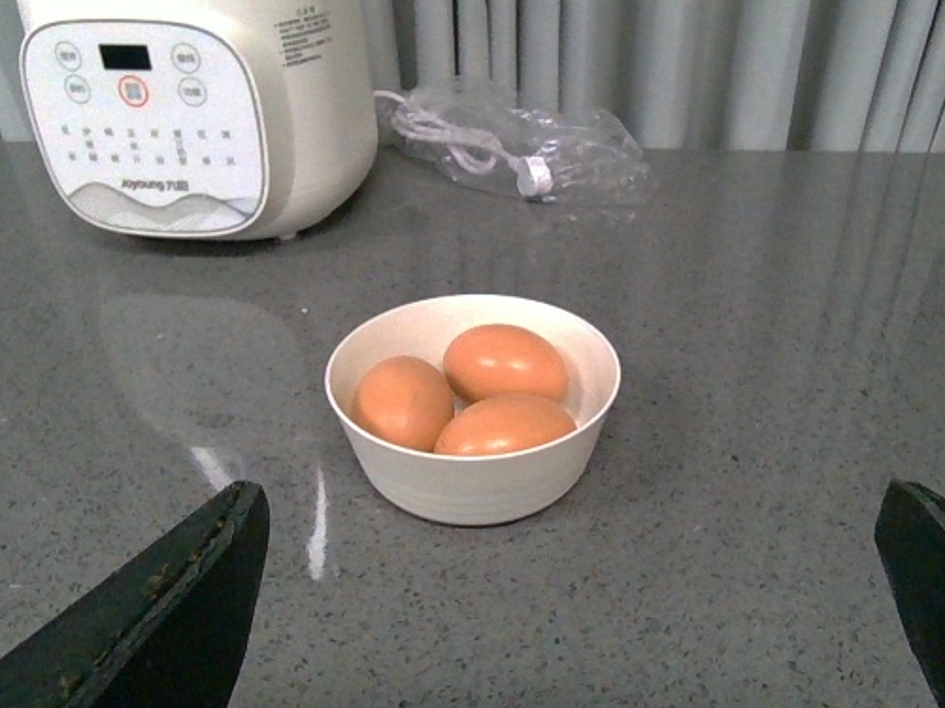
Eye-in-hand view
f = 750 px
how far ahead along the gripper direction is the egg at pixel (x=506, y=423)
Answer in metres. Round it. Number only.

0.15

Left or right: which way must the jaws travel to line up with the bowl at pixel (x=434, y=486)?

left

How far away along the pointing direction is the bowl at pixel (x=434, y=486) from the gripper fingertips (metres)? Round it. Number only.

0.13

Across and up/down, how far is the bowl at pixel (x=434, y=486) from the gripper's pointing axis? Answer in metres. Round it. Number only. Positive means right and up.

(-0.03, -0.11)

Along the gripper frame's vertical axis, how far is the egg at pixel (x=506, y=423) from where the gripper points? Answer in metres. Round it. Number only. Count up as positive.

-0.10

